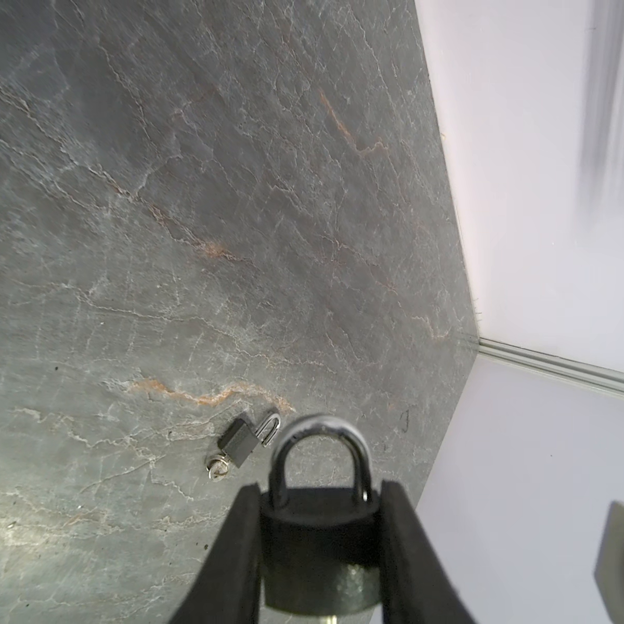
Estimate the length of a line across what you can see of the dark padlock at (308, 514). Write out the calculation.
Physical size: about 2.7 cm
Edge pixels: (260, 515), (377, 514)
Size in pixels = sqrt((377 - 260)^2 + (515 - 514)^2) = 117 px
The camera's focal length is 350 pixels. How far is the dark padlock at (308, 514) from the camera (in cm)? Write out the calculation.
Depth = focal length * physical size / size in pixels = 350 * 2.7 / 117 = 8.1 cm
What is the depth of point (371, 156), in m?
0.385
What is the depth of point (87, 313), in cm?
20.7
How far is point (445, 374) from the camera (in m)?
0.701
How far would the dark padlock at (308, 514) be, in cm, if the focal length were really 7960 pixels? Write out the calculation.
Depth = focal length * physical size / size in pixels = 7960 * 2.7 / 117 = 183.7 cm
